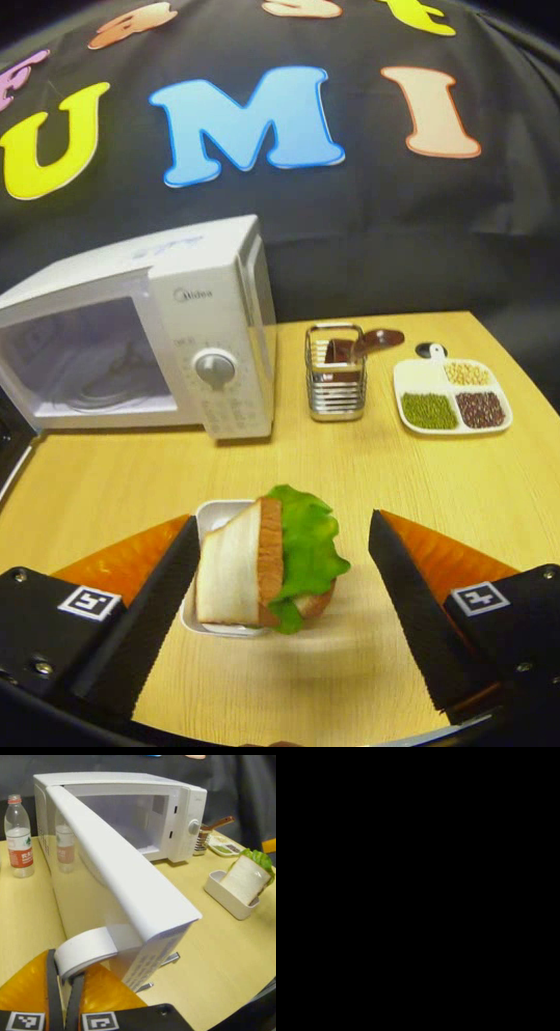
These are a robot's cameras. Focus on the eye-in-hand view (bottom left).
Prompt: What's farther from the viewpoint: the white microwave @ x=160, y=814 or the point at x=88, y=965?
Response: white microwave @ x=160, y=814

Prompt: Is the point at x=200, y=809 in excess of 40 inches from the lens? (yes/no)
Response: no

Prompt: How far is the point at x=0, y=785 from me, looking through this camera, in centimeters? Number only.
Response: 47.9

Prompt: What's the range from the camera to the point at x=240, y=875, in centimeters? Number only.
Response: 50.3

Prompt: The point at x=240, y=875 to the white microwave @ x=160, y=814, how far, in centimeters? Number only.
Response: 29.3

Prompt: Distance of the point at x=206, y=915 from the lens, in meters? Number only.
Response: 0.496

